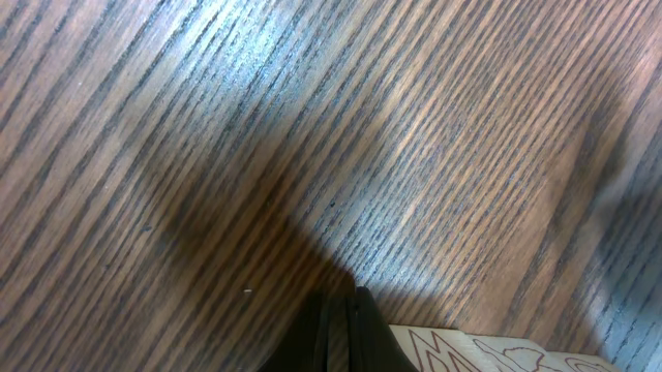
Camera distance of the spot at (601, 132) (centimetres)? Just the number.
10.4
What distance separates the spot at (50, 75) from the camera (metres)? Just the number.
0.075
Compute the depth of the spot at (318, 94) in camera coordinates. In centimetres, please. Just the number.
8.6
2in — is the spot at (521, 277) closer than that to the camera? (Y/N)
N.
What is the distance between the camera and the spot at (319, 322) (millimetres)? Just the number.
76
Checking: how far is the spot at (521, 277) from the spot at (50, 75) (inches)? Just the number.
5.5
